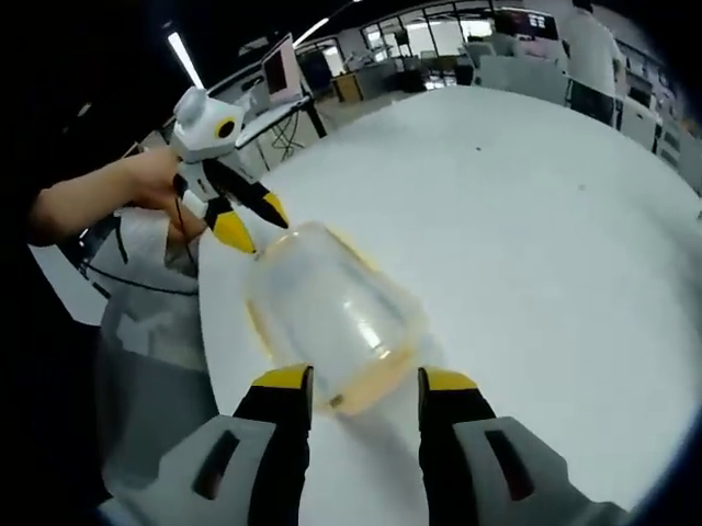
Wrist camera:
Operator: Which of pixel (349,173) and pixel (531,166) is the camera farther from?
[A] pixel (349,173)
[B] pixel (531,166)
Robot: A
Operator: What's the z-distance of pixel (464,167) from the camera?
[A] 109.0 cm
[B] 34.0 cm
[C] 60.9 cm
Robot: B
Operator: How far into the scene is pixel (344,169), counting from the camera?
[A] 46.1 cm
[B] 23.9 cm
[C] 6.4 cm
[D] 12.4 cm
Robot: A
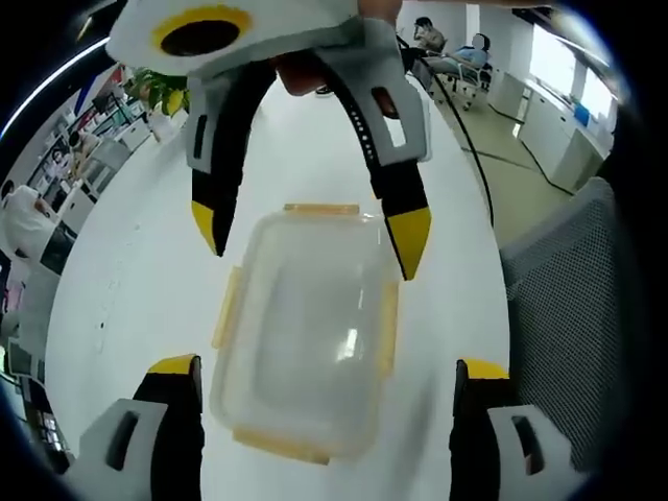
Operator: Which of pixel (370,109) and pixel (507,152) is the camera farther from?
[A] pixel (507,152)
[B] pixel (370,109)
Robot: A
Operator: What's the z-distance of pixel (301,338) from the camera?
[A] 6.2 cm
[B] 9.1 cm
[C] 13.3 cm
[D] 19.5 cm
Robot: D
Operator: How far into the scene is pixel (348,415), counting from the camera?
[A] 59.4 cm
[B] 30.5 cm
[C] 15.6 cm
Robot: C
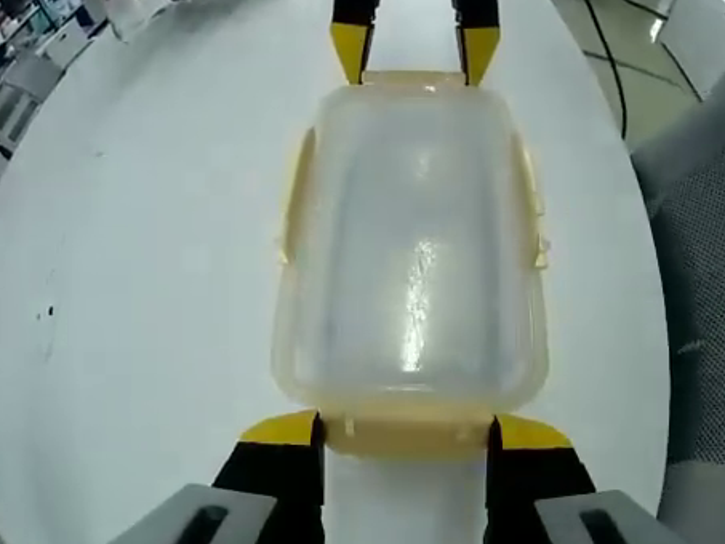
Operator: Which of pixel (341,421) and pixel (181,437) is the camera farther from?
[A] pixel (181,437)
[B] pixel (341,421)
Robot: A
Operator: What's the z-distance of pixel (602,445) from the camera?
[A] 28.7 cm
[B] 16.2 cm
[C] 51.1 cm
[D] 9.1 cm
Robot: B
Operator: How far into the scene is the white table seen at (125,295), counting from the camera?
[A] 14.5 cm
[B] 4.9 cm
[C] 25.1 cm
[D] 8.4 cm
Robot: C
